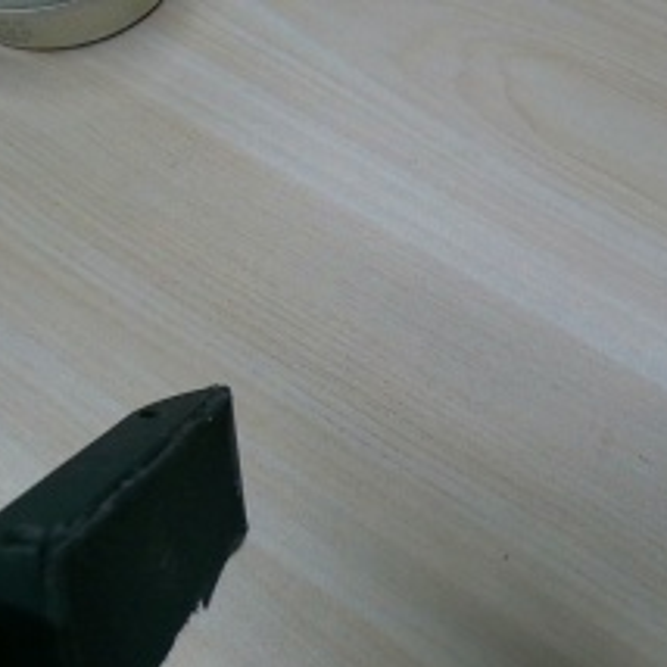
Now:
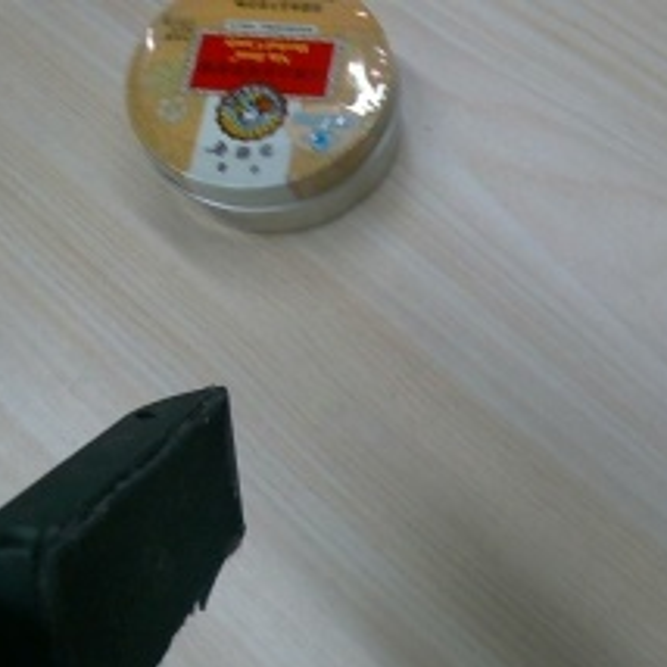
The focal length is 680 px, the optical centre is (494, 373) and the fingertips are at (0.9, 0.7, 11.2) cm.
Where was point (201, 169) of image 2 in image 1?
out of view
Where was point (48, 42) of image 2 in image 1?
out of view
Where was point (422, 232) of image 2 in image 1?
[203, 39]
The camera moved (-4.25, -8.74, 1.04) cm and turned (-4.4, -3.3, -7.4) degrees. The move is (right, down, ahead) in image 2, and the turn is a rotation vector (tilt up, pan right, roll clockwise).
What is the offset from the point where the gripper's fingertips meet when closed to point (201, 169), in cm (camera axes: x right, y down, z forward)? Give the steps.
Match in image 1: out of view, so can't triangulate
Depth by eye ≈ 16.9 cm
Right of the camera = (x − centre x) × depth / focal length = (201 − 494) × 16.9 / 680 = -7.3 cm
Down from the camera = (y − centre y) × depth / focal length = (169 − 373) × 16.9 / 680 = -5.1 cm
Offset = (right, down, depth) − fingertips = (-7.3, -5.1, 16.9) − (0.9, 0.7, 11.2) = (-8.2, -5.8, 5.7) cm
Between the fingers? no
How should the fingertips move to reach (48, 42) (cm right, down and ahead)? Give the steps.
Match in image 1: out of view, so can't triangulate
Depth by eye ≈ 20.7 cm
Right of the camera ≈ -13.7 cm
Down from the camera ≈ -10.2 cm
Offset = (right, down, depth) − fingertips = (-13.7, -10.2, 20.7) − (0.9, 0.7, 11.2) = (-14.6, -10.9, 9.5) cm
Between the fingers? no
